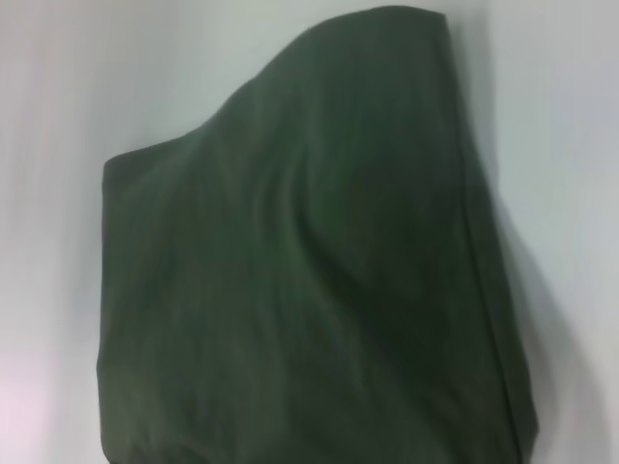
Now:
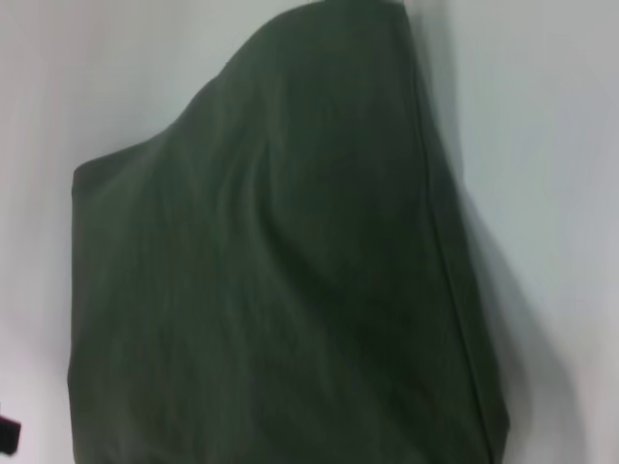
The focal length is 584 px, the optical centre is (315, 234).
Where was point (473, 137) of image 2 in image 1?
[508, 147]
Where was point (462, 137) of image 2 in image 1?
[498, 147]
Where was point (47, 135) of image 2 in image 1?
[79, 126]
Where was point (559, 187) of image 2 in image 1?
[592, 199]
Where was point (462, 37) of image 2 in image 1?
[500, 49]
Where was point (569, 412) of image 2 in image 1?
[594, 413]
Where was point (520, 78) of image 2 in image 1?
[557, 93]
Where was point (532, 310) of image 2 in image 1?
[562, 316]
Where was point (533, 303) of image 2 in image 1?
[563, 308]
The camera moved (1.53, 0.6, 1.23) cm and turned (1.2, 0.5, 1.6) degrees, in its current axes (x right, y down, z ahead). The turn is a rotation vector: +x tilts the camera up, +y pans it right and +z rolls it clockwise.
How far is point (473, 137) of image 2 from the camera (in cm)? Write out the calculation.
In image 1: (508, 147)
Lens distortion: small
With the camera's turn undone = (508, 147) rotated by (-1.2, -0.5, -1.6) degrees = (499, 154)
Parallax in x = 499 - 473 = 26 px
Pixels from centre = 499 - 315 = 184 px
Depth = (focal length * move right - pixels from centre * move ahead) / parallax = (584 * 1.53 - 184 * 1.23) / 26 = (893.52 - 226.32) / 26 = 667.2 / 26 = 25.7 cm
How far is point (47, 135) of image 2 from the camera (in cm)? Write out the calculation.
In image 1: (79, 126)
Lens distortion: small
With the camera's turn undone = (79, 126) rotated by (-1.2, -0.5, -1.6) degrees = (71, 145)
Parallax in x = 71 - 47 = 24 px
Pixels from centre = 71 - 315 = -244 px
Depth = (focal length * move right - pixels from centre * move ahead) / parallax = (584 * 1.53 - (-244) * 1.23) / 24 = (893.52 - (-300.12)) / 24 = 1193.64 / 24 = 49.7 cm
